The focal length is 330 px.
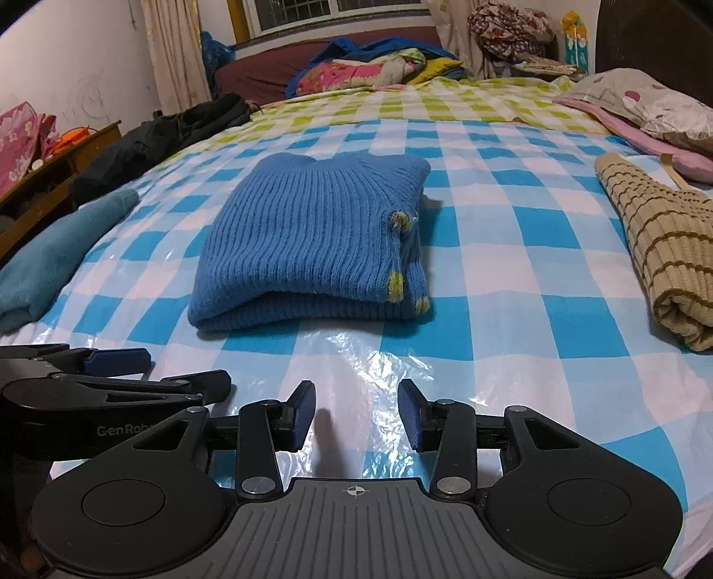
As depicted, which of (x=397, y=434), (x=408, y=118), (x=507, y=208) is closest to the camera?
(x=397, y=434)

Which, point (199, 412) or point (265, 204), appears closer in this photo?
point (199, 412)

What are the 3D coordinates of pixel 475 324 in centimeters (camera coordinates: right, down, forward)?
(7.6, 1.3, 20.3)

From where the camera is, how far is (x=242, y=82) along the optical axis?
1.75 meters

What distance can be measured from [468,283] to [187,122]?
1071 mm

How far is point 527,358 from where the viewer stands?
176 mm

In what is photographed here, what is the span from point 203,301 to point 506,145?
48.1cm

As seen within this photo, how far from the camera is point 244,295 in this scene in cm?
21.5

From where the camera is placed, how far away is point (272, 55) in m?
1.61

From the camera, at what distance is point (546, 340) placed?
183mm

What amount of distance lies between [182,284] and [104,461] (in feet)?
0.87

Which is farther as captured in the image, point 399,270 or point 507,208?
point 507,208

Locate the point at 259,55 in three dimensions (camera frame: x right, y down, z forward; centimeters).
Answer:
(-66.3, -166.0, 162.7)

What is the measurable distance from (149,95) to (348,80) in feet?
5.11

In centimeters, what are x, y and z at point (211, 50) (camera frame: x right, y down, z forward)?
(-104.2, -180.0, 160.4)

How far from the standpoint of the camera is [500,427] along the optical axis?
8.2 cm

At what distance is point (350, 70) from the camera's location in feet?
4.56

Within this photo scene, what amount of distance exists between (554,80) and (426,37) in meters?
0.97

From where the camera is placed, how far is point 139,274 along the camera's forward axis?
0.30 metres

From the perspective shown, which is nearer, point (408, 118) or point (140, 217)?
point (140, 217)

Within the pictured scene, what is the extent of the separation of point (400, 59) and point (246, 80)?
3.530 ft

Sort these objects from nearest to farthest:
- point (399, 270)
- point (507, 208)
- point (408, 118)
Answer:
point (399, 270) < point (507, 208) < point (408, 118)

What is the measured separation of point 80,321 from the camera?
260mm
